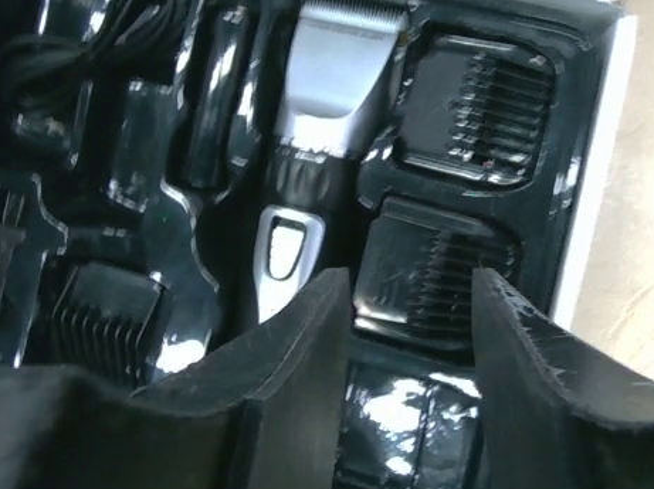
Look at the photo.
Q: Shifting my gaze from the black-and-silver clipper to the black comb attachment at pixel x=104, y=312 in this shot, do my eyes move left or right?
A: left
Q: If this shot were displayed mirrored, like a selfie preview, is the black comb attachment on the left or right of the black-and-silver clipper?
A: right
